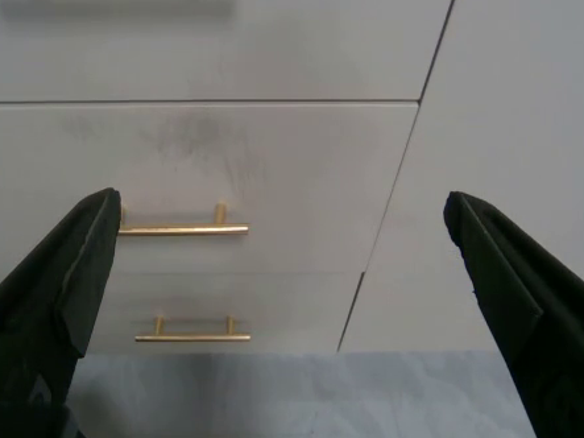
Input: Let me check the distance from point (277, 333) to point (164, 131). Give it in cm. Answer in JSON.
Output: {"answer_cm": 43.0}
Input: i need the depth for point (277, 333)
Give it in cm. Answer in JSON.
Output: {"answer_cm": 69.2}
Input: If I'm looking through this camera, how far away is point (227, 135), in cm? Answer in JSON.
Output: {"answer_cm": 37.2}
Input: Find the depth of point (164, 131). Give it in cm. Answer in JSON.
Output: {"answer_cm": 35.8}
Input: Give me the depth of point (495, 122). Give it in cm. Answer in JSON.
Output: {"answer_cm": 39.5}
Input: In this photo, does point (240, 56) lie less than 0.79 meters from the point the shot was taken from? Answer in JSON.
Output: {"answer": true}
